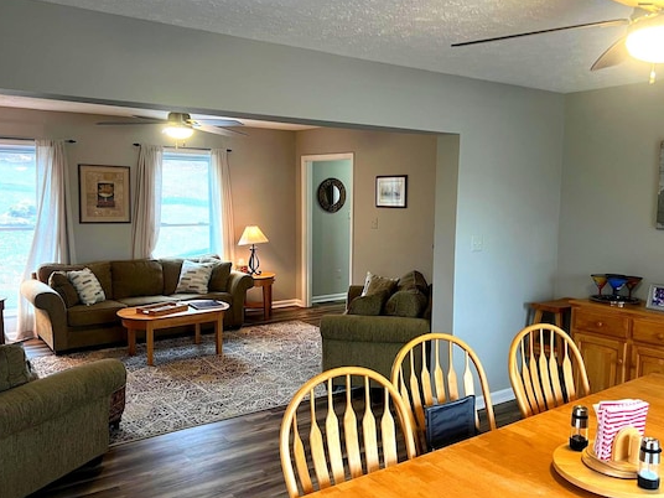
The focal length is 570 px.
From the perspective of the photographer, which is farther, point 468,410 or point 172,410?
point 172,410

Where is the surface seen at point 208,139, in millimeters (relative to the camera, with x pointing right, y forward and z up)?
(-1621, 7571, 1445)

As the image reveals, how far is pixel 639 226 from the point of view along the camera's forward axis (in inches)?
166

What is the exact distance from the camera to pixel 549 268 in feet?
15.6

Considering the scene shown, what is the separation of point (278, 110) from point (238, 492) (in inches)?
83.9

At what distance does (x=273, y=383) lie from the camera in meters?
4.93

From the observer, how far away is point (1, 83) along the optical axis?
250 centimetres

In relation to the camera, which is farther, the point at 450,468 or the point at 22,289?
the point at 22,289

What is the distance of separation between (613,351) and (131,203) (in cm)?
555

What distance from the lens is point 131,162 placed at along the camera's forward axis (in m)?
7.03

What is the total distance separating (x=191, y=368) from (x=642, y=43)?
4555 mm

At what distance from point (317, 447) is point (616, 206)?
3570 millimetres

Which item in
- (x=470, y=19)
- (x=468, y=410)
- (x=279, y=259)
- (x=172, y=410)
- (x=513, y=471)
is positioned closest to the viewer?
(x=513, y=471)

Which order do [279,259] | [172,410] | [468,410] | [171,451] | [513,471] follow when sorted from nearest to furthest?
[513,471] < [468,410] < [171,451] < [172,410] < [279,259]

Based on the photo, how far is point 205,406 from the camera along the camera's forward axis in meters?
4.37

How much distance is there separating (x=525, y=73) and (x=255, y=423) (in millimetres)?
3081

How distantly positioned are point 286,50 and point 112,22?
3.03 ft

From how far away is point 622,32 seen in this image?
289 centimetres

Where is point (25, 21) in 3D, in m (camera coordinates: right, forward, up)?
(-1.34, 2.54, 0.99)

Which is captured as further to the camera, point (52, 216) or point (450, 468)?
point (52, 216)

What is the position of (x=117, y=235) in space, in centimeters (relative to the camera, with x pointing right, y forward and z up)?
(-260, 699, 16)

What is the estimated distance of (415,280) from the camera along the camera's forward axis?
509 cm

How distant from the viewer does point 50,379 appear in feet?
10.2
